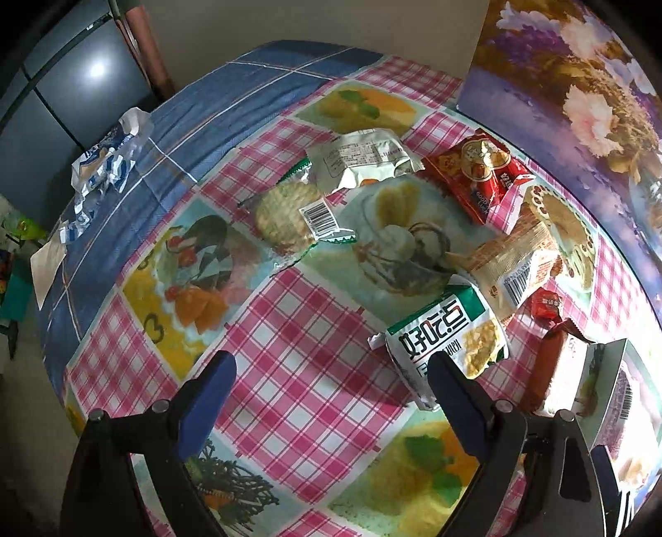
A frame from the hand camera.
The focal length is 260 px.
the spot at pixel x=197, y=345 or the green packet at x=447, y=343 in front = The green packet at x=447, y=343
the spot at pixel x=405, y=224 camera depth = 18 centimetres
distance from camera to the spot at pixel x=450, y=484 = 12 centimetres
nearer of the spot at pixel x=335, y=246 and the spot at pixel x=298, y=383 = The spot at pixel x=298, y=383
